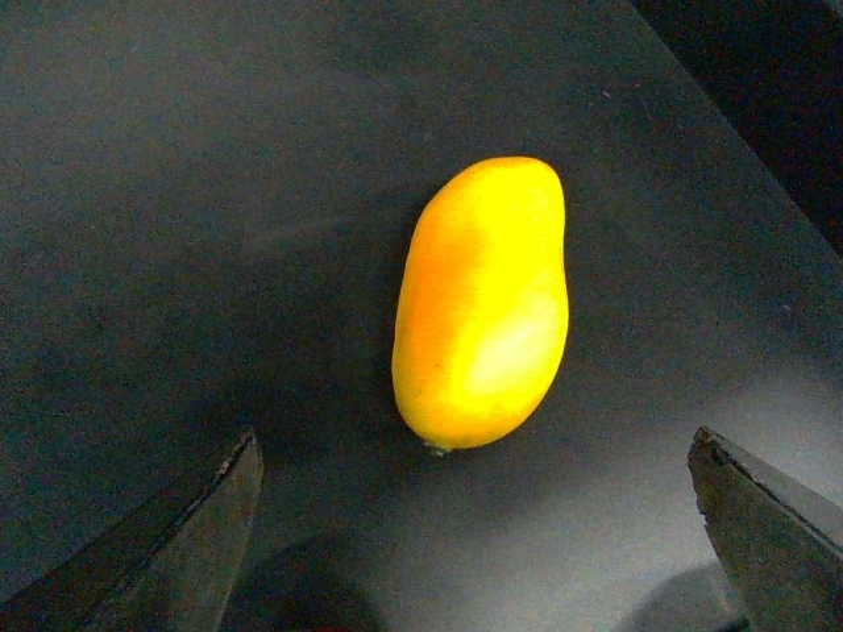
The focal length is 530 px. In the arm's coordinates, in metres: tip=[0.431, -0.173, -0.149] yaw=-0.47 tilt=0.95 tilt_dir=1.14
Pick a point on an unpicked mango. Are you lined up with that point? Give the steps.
Unpicked mango: pixel (484, 302)
Going straight down, the gripper lands at: (455, 496)
Error right in the image ≈ 0.009 m
Error up in the image ≈ 0.054 m
Image right, in the arm's axes = (cos(yaw), sin(yaw)) = (cos(-0.47), sin(-0.47)) = (0.892, -0.453)
Image up, in the arm's axes = (-sin(yaw), cos(yaw)) = (0.453, 0.892)
Move = error right × image right + error up × image up = 0.009 × (0.892, -0.453) + 0.054 × (0.453, 0.892) = (0.032, 0.044) m
New position = tip + move = (0.431, -0.173) + (0.032, 0.044) = (0.463, -0.129) m
Length of the move = √(0.032² + 0.044²) = 0.054 m
Lined up (within 0.02 m)? 0.054 ≥ 0.02, so no
